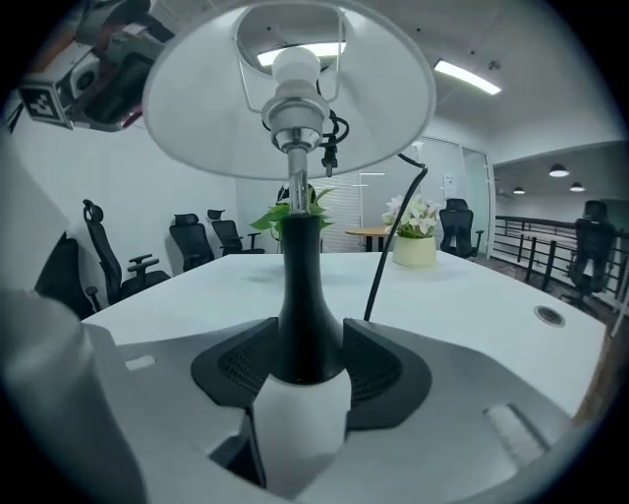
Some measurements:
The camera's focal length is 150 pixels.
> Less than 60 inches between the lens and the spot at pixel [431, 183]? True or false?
false
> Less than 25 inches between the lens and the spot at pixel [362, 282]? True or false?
true
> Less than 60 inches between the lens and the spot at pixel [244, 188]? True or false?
false
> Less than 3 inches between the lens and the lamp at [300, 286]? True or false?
false
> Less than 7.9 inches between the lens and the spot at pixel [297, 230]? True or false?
true
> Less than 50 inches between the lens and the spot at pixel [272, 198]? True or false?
false
